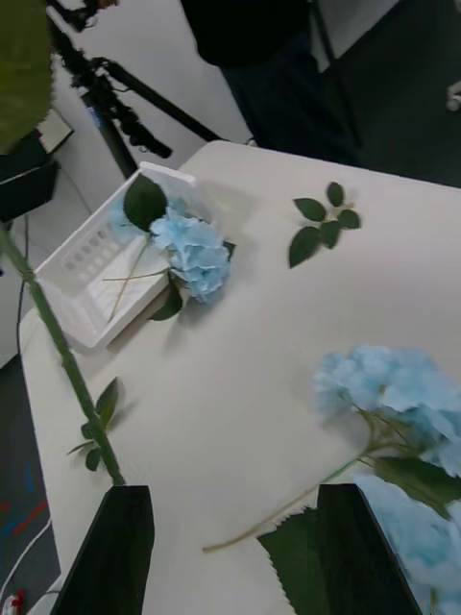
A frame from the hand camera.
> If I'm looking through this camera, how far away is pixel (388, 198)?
560 millimetres
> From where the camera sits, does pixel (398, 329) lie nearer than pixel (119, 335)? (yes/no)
Yes
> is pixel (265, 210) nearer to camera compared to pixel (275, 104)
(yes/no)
Yes
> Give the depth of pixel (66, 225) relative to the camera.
2204 millimetres
